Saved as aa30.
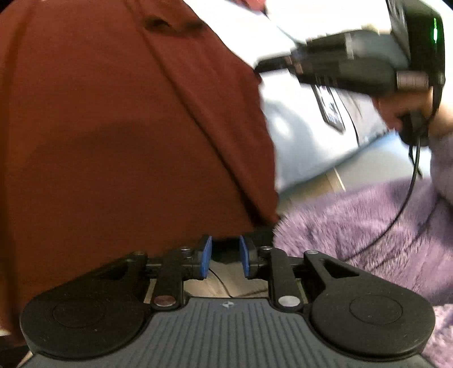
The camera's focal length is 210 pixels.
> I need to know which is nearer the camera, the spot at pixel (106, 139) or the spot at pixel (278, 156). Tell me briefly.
the spot at pixel (106, 139)
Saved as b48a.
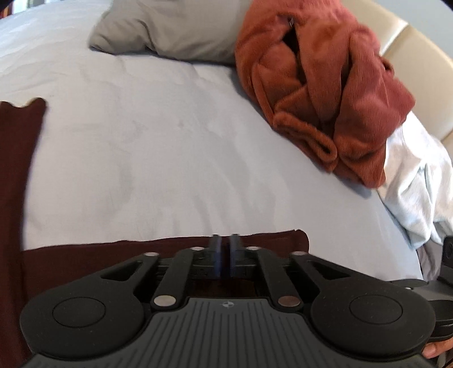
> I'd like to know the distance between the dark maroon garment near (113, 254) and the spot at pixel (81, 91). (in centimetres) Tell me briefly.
I get 22.9 cm.
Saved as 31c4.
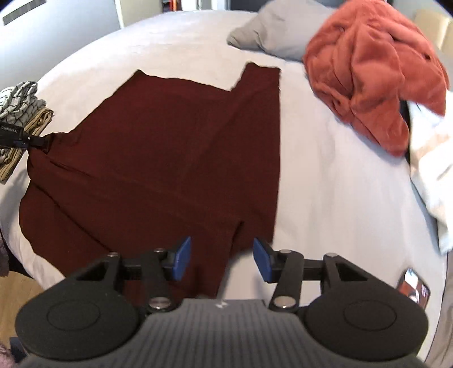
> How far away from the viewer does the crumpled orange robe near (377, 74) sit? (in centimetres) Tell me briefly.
I'd say 25.6 cm.
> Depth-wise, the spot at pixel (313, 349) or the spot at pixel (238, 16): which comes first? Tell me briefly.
The spot at pixel (313, 349), by the look of it.
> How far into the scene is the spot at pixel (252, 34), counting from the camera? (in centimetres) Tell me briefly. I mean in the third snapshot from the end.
I'd say 34.0 cm.
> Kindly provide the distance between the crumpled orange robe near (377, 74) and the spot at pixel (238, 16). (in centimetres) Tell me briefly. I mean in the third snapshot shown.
Roughly 112.4 cm in a straight line.
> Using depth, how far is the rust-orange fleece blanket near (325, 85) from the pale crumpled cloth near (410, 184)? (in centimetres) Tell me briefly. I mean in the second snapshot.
Straight line: 29.1 cm.
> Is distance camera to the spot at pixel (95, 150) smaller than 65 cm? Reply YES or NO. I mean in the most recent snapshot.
YES
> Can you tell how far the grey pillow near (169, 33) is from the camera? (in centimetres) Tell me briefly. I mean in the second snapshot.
It's about 30.9 cm away.
